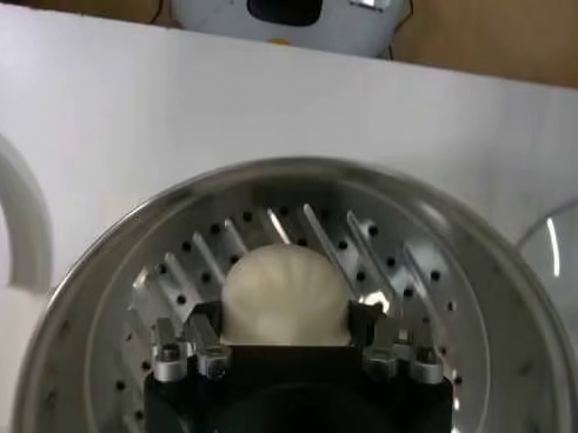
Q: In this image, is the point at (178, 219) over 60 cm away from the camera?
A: no
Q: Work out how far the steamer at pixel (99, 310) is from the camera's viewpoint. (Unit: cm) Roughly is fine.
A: 25 cm
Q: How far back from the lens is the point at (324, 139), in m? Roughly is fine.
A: 0.41 m
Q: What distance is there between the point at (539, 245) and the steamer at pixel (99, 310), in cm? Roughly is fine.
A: 44 cm
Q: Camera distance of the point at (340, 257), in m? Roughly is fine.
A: 0.27 m
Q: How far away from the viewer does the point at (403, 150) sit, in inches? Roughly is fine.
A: 16 in
